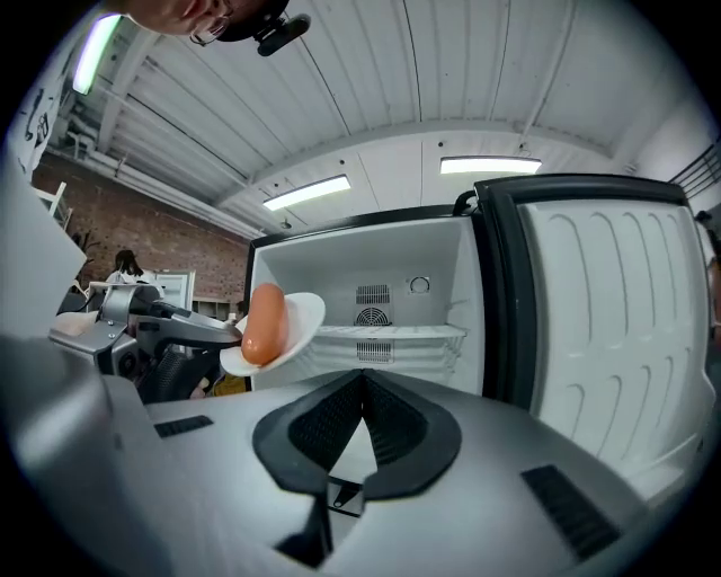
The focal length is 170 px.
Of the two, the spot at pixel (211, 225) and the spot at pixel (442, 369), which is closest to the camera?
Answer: It's the spot at pixel (442, 369).
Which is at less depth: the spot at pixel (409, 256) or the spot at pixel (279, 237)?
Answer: It's the spot at pixel (279, 237).
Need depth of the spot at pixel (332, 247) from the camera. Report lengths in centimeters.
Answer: Close to 28.6 centimetres.
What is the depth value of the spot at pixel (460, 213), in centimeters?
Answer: Its depth is about 19.9 centimetres.
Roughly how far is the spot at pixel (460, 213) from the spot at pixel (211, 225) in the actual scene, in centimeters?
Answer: They're about 334.2 centimetres apart.
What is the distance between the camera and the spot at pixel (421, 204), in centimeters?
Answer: Close to 263.0 centimetres.
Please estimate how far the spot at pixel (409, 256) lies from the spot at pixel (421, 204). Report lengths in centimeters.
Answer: I get 280.8 centimetres.
